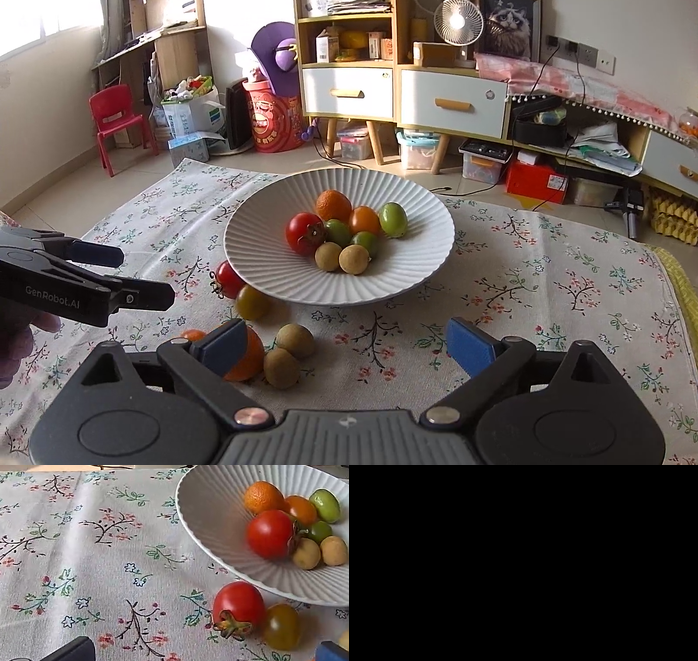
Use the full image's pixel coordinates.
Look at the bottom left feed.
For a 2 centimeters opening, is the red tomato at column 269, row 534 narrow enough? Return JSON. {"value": false}
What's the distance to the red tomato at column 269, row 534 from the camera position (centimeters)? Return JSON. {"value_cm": 25.5}
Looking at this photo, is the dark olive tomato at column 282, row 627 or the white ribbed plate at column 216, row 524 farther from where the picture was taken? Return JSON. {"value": "white ribbed plate"}
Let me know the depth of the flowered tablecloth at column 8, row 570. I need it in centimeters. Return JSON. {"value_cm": 23.8}
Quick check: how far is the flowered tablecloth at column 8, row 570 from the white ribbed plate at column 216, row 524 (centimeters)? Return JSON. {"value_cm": 17.1}
